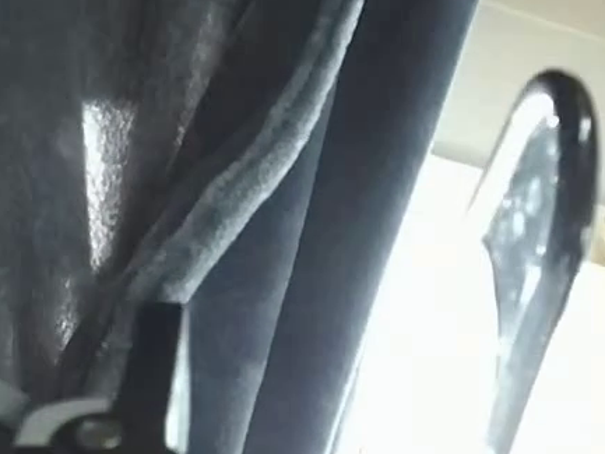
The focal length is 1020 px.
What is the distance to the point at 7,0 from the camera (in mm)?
403

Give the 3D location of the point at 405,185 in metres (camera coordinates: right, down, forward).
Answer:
(0.045, -0.018, 0.451)

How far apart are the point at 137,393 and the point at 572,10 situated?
183.3cm

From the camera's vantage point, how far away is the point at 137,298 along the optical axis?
0.921 feet

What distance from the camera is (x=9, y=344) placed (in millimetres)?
358

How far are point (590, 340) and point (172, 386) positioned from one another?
4.316 ft

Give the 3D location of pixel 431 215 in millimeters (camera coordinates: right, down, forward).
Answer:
(175, -15, 1425)

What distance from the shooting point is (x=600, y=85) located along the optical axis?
1759 mm

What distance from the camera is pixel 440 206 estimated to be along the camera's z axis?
1.444m

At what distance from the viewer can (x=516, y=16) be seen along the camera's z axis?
5.790 ft

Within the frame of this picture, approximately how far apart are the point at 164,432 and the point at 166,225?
0.178 m

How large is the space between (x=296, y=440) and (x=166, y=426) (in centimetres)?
27.0

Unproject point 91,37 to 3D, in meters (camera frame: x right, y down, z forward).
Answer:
(-0.091, -0.082, 0.436)

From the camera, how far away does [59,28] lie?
421 millimetres

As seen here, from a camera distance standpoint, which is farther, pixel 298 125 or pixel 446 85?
pixel 446 85

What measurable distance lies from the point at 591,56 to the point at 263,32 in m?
1.537

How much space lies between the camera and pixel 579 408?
134.0cm

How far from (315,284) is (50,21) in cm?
15.4

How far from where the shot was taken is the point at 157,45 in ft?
1.386
